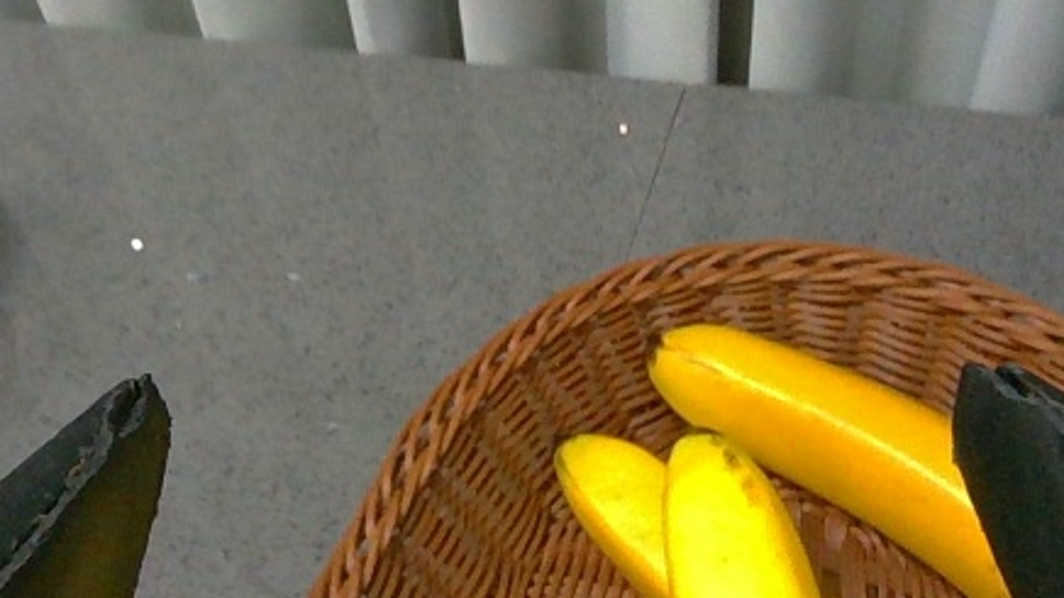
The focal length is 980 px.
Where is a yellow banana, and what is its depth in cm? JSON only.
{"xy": [821, 423], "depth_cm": 30.8}
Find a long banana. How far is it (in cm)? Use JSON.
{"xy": [613, 482], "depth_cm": 30.7}
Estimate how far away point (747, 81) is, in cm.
56.0
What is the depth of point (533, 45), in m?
0.597
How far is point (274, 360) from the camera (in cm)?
42.8
